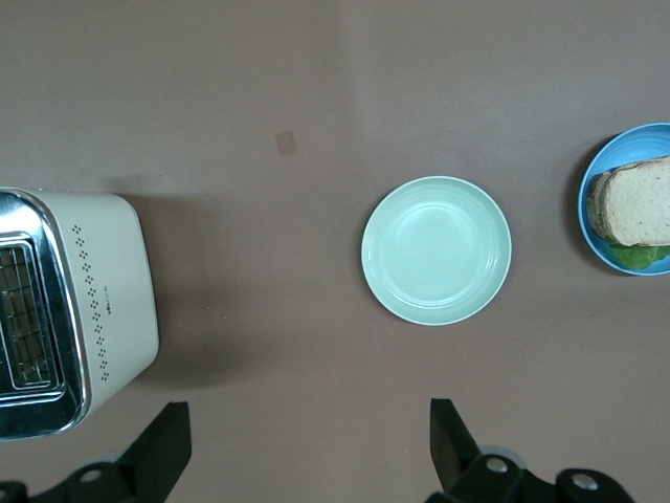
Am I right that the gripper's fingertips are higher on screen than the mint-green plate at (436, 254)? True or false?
False.

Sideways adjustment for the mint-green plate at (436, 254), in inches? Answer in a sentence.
Lining my fingers up with the mint-green plate at (436, 254) takes a sideways move of 5.6 in to the right.

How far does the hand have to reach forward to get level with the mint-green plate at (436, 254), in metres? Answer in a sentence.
For the fingertips to be even with the mint-green plate at (436, 254), the arm must advance 0.394 m.

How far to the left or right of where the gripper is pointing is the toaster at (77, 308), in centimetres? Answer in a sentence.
Compared with the fingertips, the toaster at (77, 308) sits off to the side by 24.6 cm to the left.

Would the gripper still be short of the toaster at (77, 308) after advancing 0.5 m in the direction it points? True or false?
false

